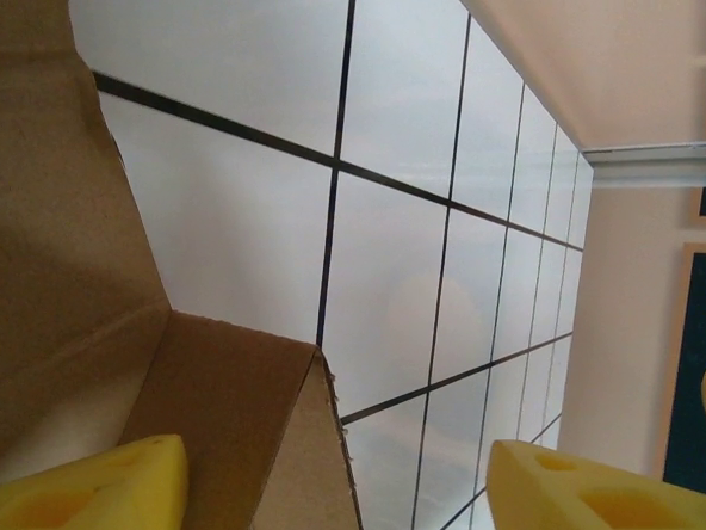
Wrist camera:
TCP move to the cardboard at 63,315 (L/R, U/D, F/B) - 2.3 inches to the left; 0.9 inches up; 0.7 inches forward
